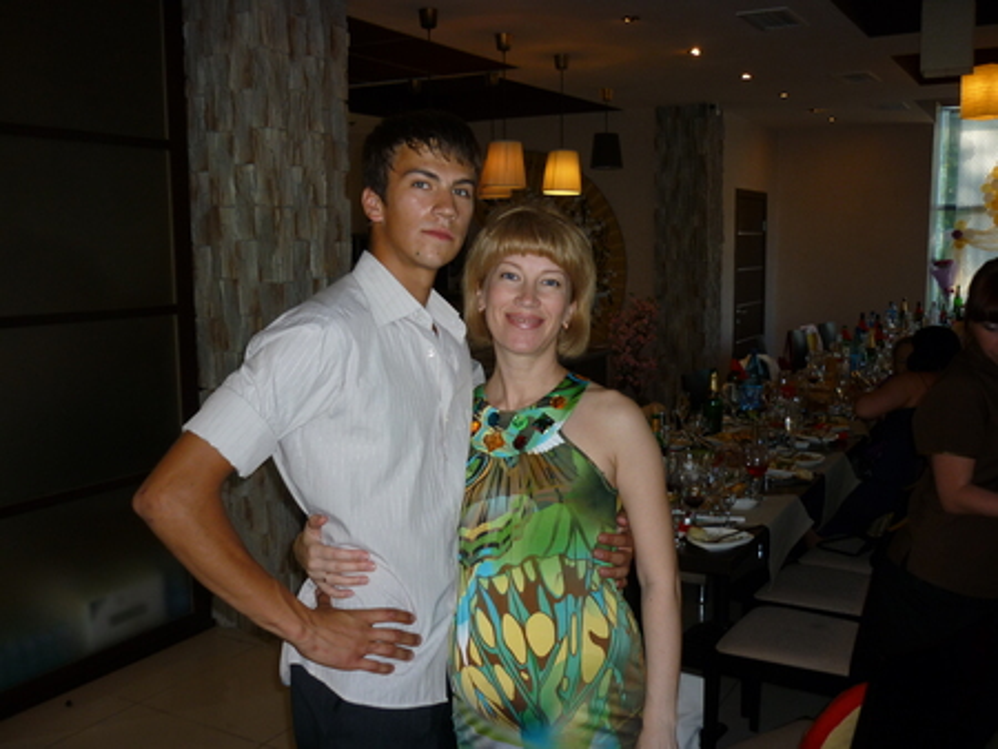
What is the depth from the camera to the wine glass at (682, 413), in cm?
448.0
